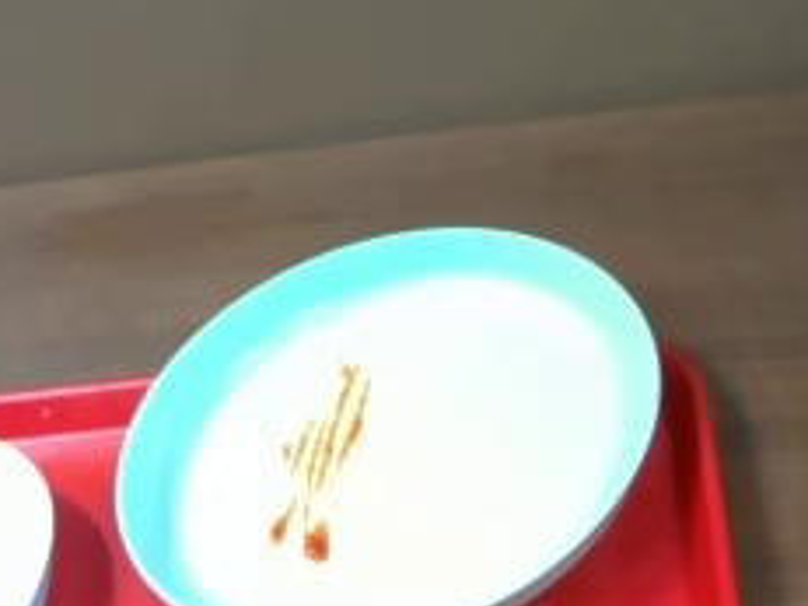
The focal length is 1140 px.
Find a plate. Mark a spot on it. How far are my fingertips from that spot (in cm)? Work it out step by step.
Where the fingertips would meet: pixel (470, 567), depth ≈ 9.5 cm
Plate: pixel (393, 429), depth ≈ 39.9 cm
Ahead = object depth - fingertip depth = 39.9 - 9.5 = 30.4 cm
Right of the fingertips ≈ -2.8 cm
Down from the fingertips ≈ 6.3 cm
Straight-line distance = √(ahead² + right² + down²) = √(30.4² + (-2.8)² + 6.3²) = 31.2 cm
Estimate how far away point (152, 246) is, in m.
0.601
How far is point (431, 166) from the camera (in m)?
0.613
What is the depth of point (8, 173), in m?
0.721
